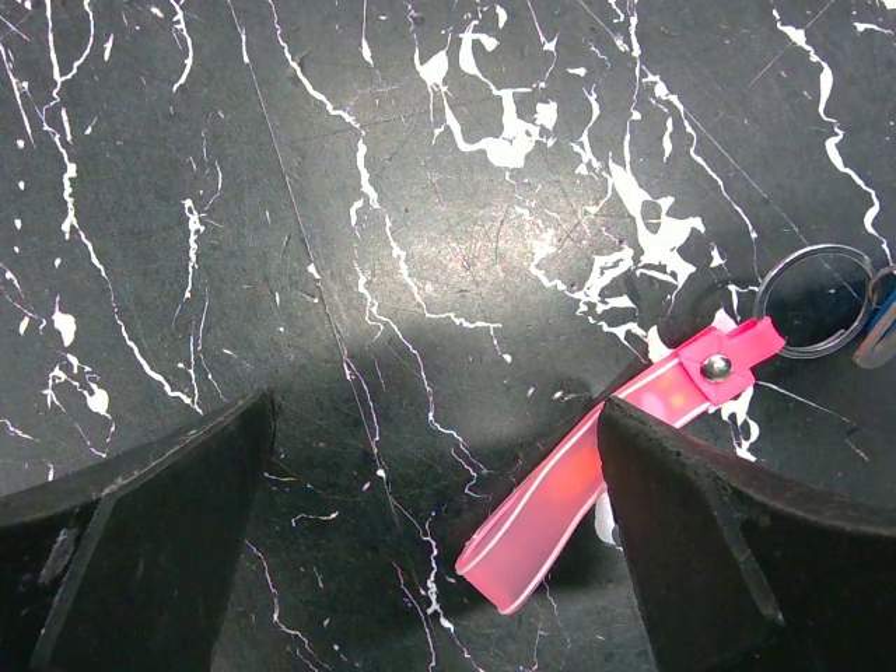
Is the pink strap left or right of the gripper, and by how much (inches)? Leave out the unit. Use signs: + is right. 0.8
